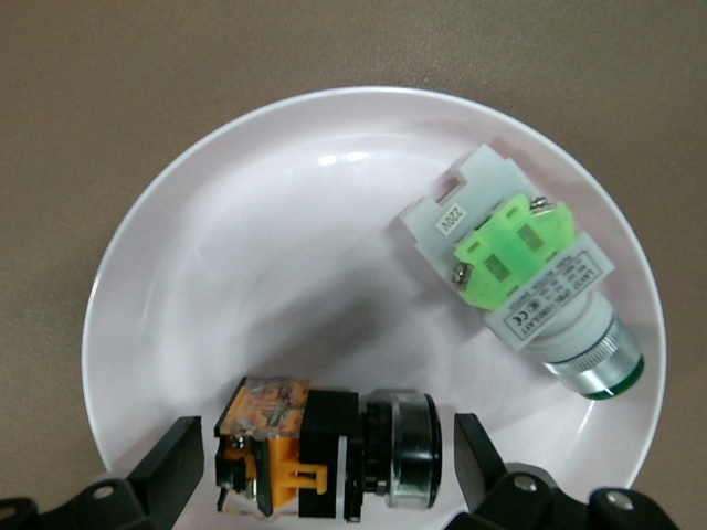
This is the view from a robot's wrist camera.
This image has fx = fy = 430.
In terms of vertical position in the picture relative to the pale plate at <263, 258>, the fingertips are further down.
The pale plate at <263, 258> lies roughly 68 mm from the fingertips.
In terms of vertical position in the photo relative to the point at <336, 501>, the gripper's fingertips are further up.
